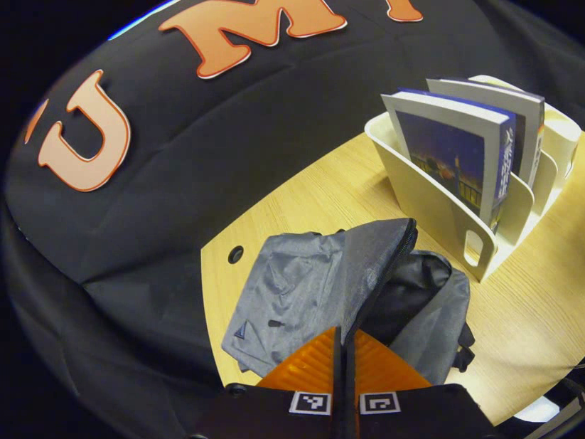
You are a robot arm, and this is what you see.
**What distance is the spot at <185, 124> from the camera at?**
Roughly 419 mm.

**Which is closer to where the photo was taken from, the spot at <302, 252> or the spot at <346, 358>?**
The spot at <346, 358>.

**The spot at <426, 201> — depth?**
Roughly 261 mm.

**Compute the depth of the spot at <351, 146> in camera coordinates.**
Roughly 615 mm.

